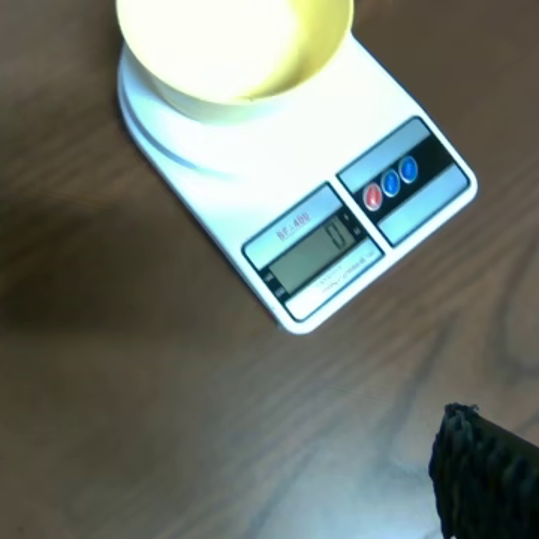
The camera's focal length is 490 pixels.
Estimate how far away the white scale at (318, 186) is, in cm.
31.2
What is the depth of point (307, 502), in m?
0.27
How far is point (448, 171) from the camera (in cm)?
29.4
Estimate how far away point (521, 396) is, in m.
0.28
